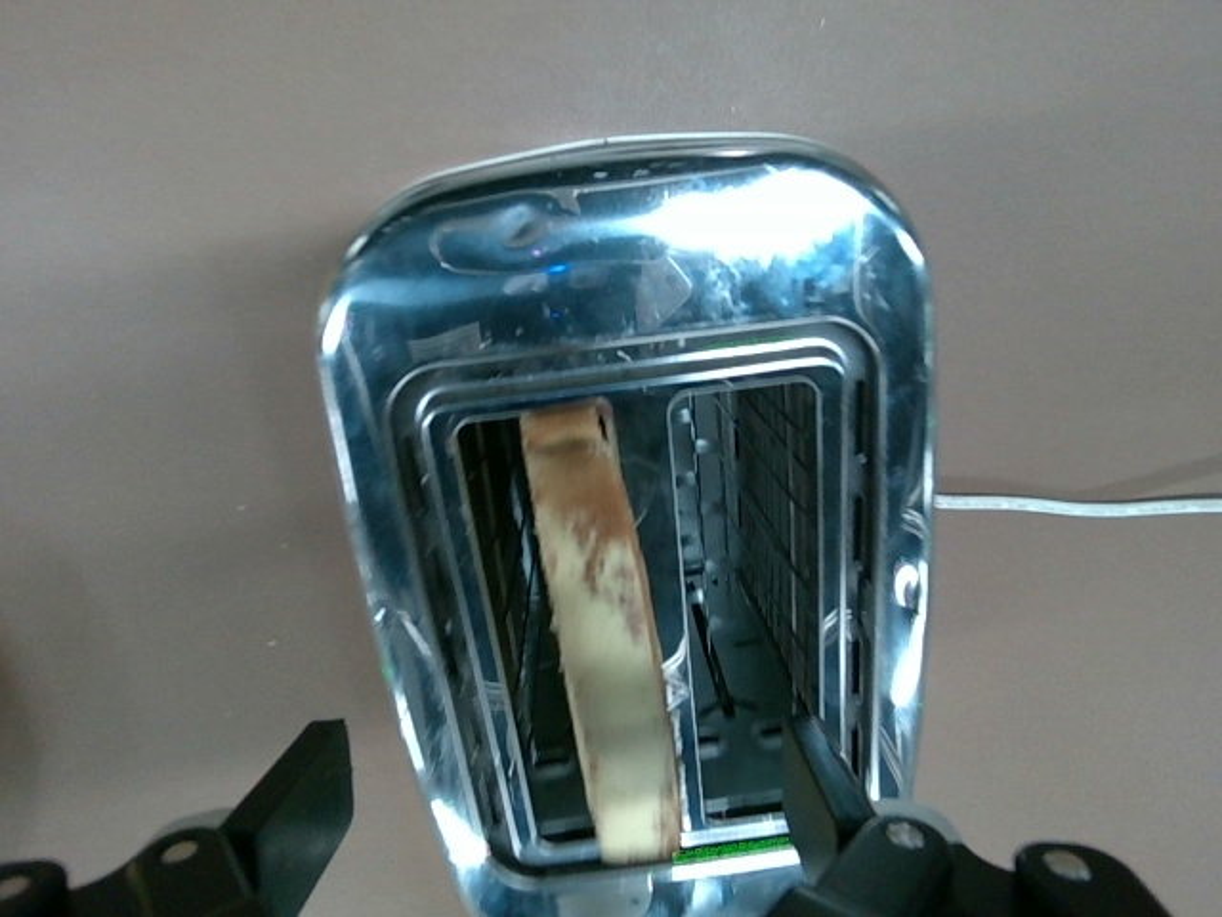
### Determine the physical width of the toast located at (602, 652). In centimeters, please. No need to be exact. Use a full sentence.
Measured across, the toast located at (602, 652) comes to 2 centimeters.

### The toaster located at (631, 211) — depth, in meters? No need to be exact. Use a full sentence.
Looking through the camera, the toaster located at (631, 211) is about 0.16 meters away.

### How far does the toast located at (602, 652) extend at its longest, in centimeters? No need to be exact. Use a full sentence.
The overall length of the toast located at (602, 652) works out to 10 centimeters.

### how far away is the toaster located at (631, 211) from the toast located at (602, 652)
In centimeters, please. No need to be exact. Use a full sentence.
From the toast located at (602, 652) to the toaster located at (631, 211) it is 9 centimeters.

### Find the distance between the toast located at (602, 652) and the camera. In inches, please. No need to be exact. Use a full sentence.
The toast located at (602, 652) sits 6 inches from the camera.

